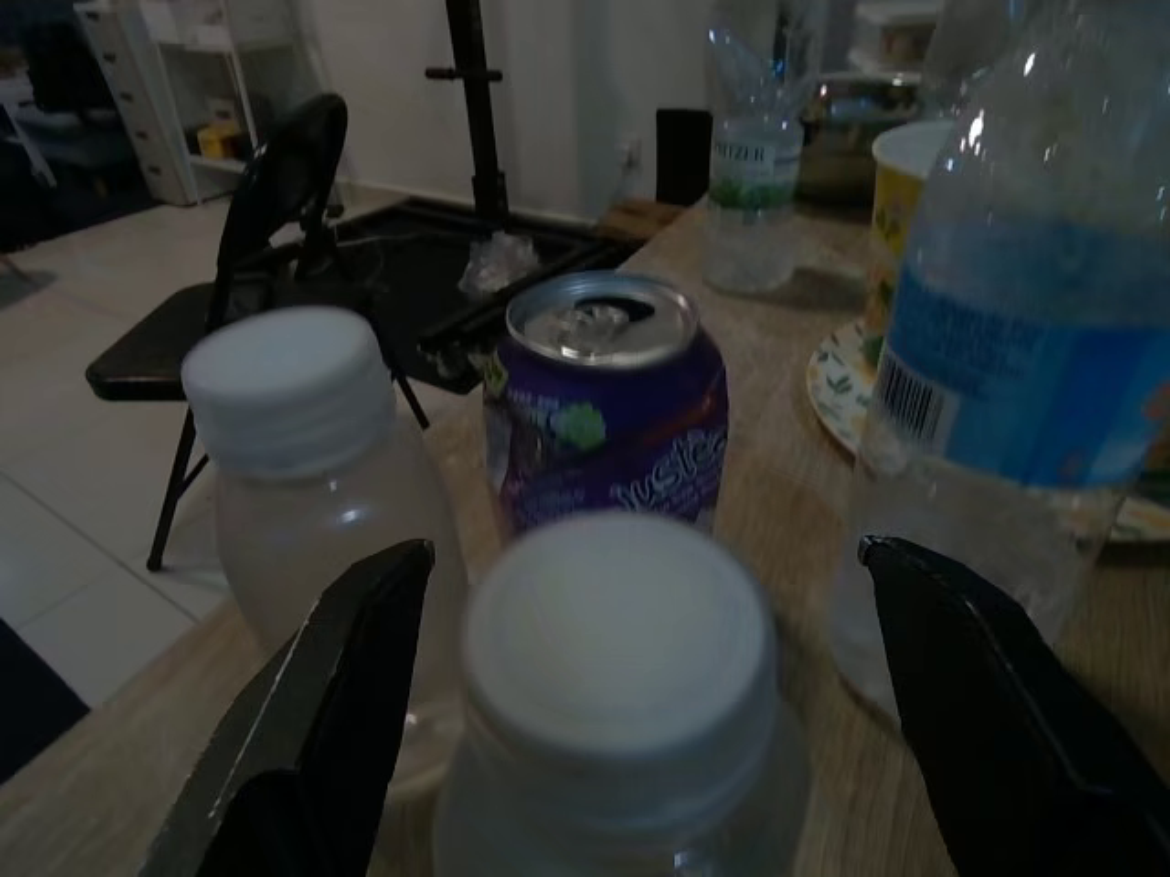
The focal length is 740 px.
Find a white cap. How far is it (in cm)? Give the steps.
Pixel: (289, 391)
Edge pixels: (195, 423), (383, 364)
Span in pixels = √((383 − 195)² + (423 − 364)²) = 197 px
Real span ≈ 3.6 cm
Depth = focal length × real span ÷ span in pixels = 740 × 3.6 ÷ 197 = 13.5 cm
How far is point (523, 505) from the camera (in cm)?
19.6
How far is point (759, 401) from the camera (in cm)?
33.9
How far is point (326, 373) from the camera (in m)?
0.135
